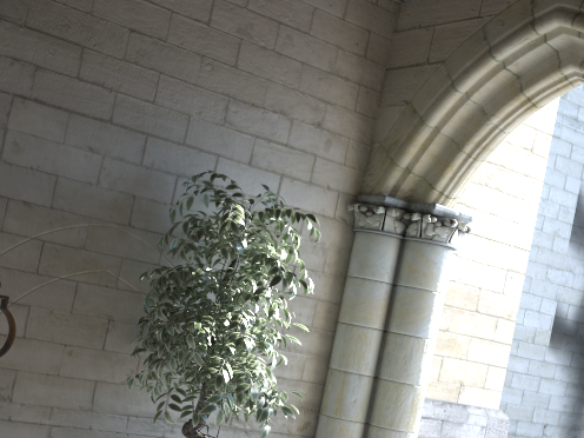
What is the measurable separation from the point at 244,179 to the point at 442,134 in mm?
972

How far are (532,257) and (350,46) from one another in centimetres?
432

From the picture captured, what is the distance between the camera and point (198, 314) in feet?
13.5

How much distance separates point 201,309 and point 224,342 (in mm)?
201

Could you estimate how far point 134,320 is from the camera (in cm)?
451

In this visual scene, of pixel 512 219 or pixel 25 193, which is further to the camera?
pixel 512 219

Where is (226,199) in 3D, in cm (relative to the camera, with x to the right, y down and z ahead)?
(-28, -8, 454)

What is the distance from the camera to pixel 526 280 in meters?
8.91

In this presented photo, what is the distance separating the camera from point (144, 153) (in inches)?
178

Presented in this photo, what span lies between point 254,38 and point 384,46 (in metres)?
0.78

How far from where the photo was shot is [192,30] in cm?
465

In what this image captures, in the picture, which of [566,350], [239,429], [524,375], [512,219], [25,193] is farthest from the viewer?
[524,375]

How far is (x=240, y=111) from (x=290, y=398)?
140cm

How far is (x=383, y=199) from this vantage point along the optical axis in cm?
507

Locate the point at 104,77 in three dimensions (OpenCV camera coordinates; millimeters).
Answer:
(-783, -587, 4405)

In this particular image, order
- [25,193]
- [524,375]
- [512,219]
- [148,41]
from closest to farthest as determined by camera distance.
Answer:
[25,193]
[148,41]
[512,219]
[524,375]

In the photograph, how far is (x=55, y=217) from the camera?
14.1ft

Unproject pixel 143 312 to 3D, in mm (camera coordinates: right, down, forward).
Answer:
(-653, 409, 4537)

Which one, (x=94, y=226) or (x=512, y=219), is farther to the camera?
(x=512, y=219)

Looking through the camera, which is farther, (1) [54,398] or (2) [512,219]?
(2) [512,219]

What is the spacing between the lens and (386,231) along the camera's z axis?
16.7 feet

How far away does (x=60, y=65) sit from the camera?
429 centimetres

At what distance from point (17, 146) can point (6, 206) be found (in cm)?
24
